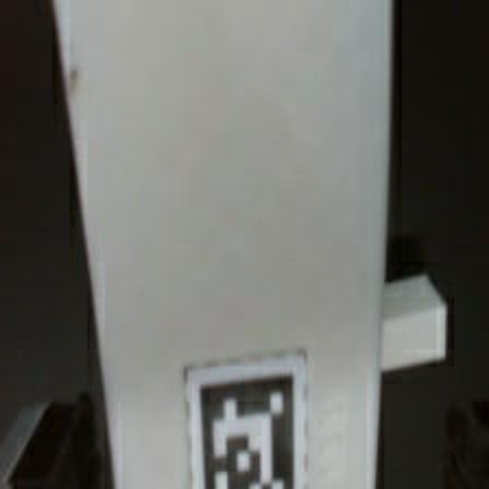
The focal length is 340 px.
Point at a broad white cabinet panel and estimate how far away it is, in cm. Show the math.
Pixel: (230, 197)
Endpoints: (88, 244), (385, 244)
Size in pixels = 385 - 88 = 297 px
True size ≈ 5.8 cm
Distance = focal length * true size / size in pixels = 340 * 5.8 / 297 = 6.6 cm
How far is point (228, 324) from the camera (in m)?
0.07
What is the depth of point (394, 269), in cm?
24.8
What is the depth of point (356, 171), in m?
0.07
